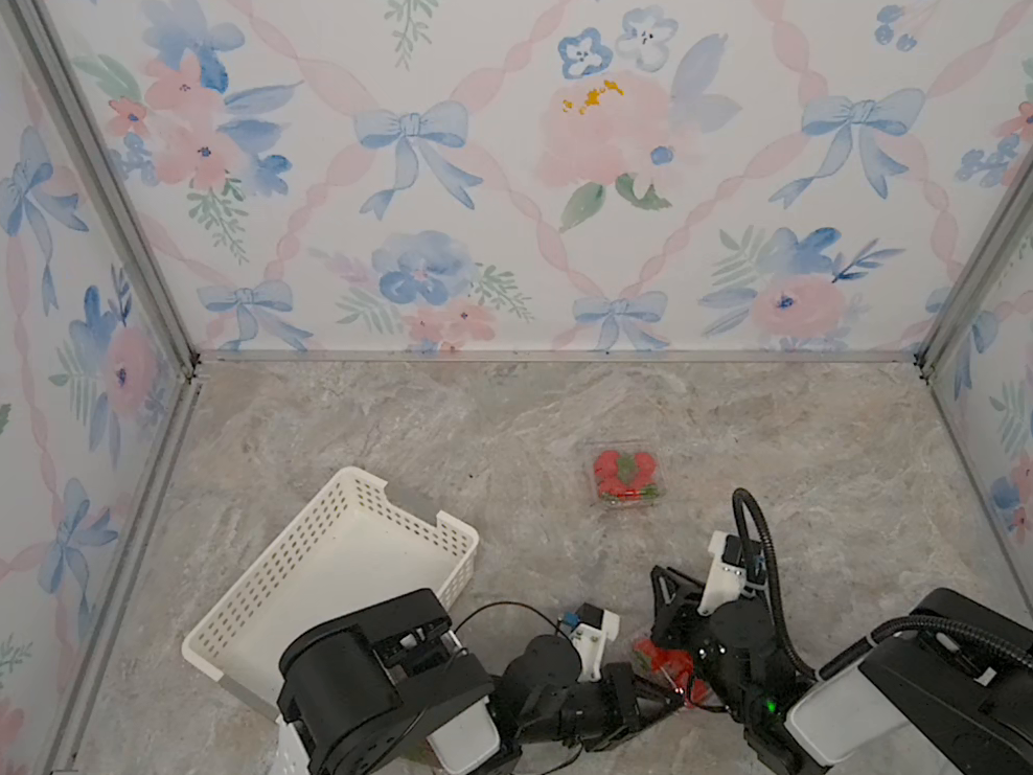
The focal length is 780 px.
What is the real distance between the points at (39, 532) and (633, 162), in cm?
85.9
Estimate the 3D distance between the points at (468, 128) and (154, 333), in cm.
57.9
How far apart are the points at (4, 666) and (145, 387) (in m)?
0.47
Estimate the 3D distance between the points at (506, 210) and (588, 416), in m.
0.32
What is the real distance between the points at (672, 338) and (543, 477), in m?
0.34
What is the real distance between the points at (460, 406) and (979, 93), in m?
0.78
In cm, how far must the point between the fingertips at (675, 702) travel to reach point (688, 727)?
3.7
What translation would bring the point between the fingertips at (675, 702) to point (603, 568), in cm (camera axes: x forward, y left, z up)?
13.9, 6.4, 12.5
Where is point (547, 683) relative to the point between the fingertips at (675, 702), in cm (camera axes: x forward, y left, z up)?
-14.4, 14.9, 6.6
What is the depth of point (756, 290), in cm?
118.7
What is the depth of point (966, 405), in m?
1.20
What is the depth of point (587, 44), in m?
0.91
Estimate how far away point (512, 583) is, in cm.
98.6
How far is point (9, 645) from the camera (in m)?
0.84
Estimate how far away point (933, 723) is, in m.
0.51
